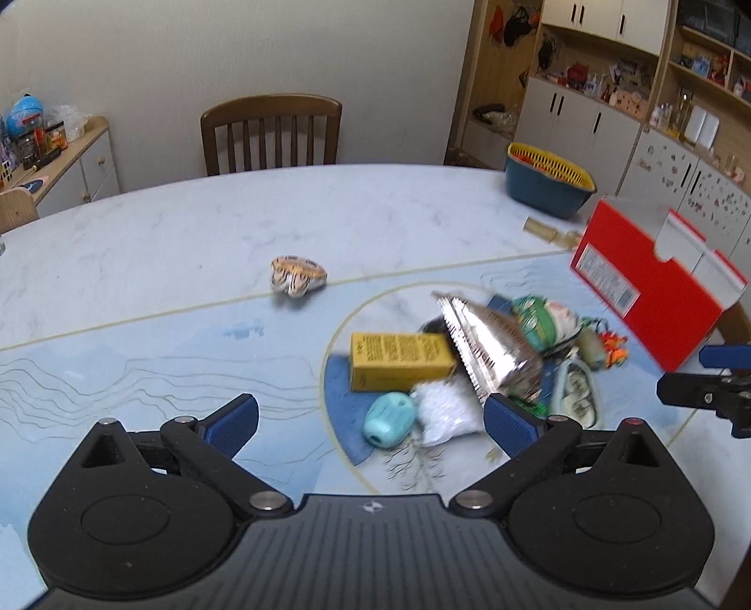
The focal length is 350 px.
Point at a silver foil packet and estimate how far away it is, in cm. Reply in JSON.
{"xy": [499, 359], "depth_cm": 22.8}
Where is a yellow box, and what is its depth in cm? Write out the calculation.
Location: (387, 363)
Edges: (350, 362), (455, 362)
Apparent span = 455 - 350 = 105 px
True span ≈ 7.3 cm
Distance from the camera = focal length × true span / apparent span = 350 × 7.3 / 105 = 24.3 cm
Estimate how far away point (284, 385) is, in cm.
24.9
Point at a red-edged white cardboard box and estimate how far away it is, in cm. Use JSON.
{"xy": [653, 268], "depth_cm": 29.6}
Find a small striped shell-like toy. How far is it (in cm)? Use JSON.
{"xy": [295, 276], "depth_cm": 29.5}
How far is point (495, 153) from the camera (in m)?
2.580
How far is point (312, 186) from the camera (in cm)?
49.0
